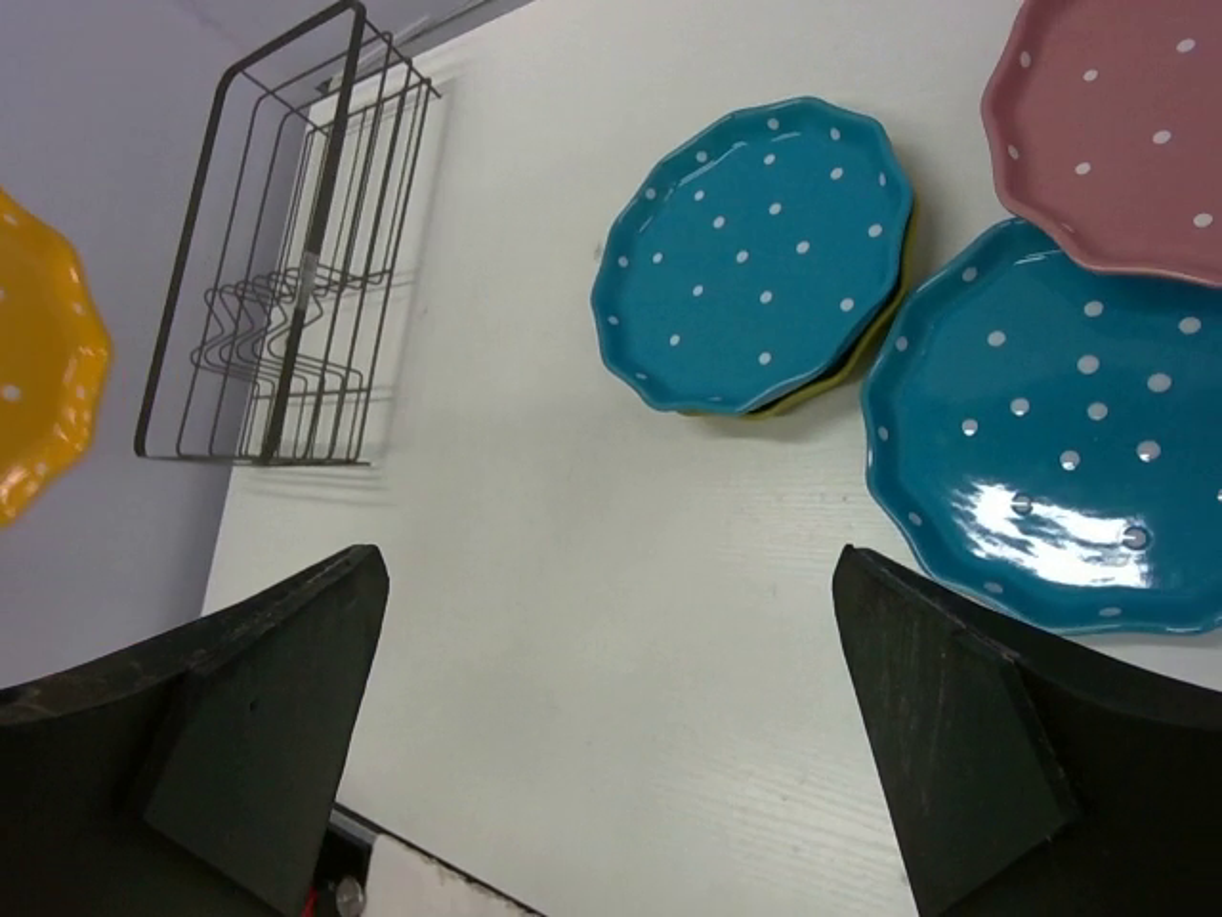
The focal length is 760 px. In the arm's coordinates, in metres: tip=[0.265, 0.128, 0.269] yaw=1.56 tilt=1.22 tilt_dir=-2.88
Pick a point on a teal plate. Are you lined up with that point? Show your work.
Teal plate: pixel (753, 256)
Spot straight below the gripper: (949, 620)
Gap right in the picture ≈ -0.075 m
Gap up in the picture ≈ 0.207 m
Picture right, in the arm's axes = (cos(yaw), sin(yaw)) = (cos(1.56), sin(1.56)) = (0.011, 1.000)
Picture up, in the arm's axes = (-sin(yaw), cos(yaw)) = (-1.000, 0.011)
Move = gap right × picture right + gap up × picture up = -0.075 × (0.011, 1.000) + 0.207 × (-1.000, 0.011) = (-0.208, -0.073) m
Goal = tip + move = (0.265, 0.128) + (-0.208, -0.073) = (0.057, 0.055) m
Length of the move = √((-0.208)² + (-0.073)²) = 0.220 m
Lined up (within 0.02 m)? 0.220 ≥ 0.02, so no
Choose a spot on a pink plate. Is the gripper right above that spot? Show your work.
Pink plate: pixel (1100, 106)
Spot straight below the gripper: (949, 620)
Gap right in the picture ≈ 0.099 m
Gap up in the picture ≈ 0.217 m
Picture right, in the arm's axes = (cos(yaw), sin(yaw)) = (cos(1.56), sin(1.56)) = (0.011, 1.000)
Picture up, in the arm's axes = (-sin(yaw), cos(yaw)) = (-1.000, 0.011)
Move = gap right × picture right + gap up × picture up = 0.099 × (0.011, 1.000) + 0.217 × (-1.000, 0.011) = (-0.216, 0.101) m
Goal = tip + move = (0.265, 0.128) + (-0.216, 0.101) = (0.049, 0.229) m
Length of the move = √((-0.216)² + 0.101²) = 0.238 m
Lined up (within 0.02 m)? 0.238 ≥ 0.02, so no
